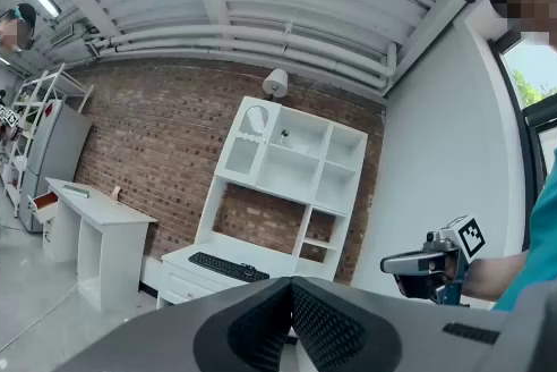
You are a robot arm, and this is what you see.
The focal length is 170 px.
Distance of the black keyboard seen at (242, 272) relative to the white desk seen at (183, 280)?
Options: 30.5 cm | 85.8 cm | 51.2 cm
30.5 cm
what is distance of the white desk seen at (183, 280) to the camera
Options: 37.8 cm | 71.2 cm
71.2 cm
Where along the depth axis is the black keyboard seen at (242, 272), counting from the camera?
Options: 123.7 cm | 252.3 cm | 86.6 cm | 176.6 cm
86.6 cm
